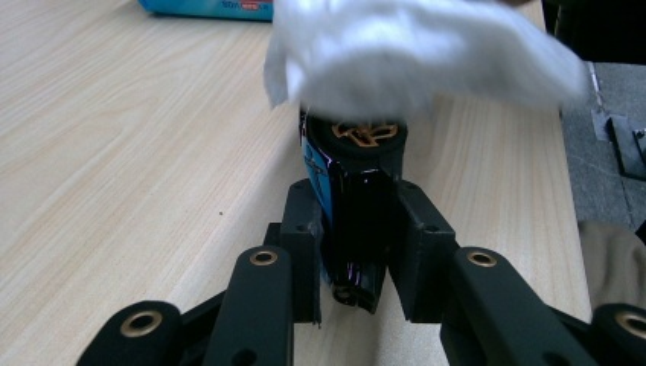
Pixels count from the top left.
The scene depth at the surface at (262, 28) is 26.0 centimetres.
From the lens, the surface at (54, 199) is about 15.3 centimetres away.
The distance between the lens and the surface at (99, 87) is 21.1 centimetres.
From where the picture was taken, the surface at (275, 139) is about 17.7 centimetres away.
Between the surface at (566, 293) and the surface at (377, 266), the greater distance from the camera belongs to the surface at (566, 293).
The actual distance between the surface at (192, 51) and the surface at (275, 139) is close to 11.7 centimetres.
Relative to the camera, the surface at (192, 51) sits at a depth of 23.8 centimetres.
